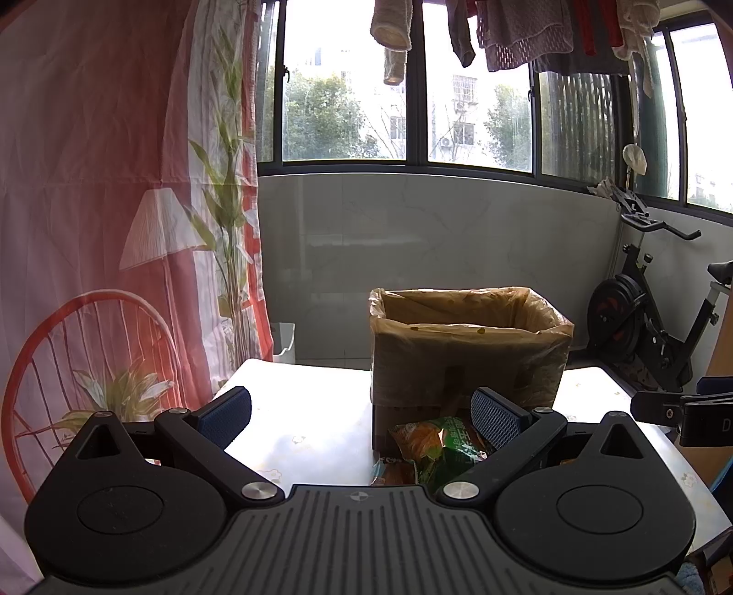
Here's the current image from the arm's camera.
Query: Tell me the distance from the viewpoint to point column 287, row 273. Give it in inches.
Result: 66.6 inches
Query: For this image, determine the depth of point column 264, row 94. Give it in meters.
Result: 1.500 meters
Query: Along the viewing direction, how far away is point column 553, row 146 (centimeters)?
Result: 165.0 centimeters
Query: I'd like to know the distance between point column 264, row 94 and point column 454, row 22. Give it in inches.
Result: 43.9 inches
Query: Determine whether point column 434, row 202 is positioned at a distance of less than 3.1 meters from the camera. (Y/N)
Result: Y
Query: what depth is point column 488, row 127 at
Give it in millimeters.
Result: 1612 millimeters
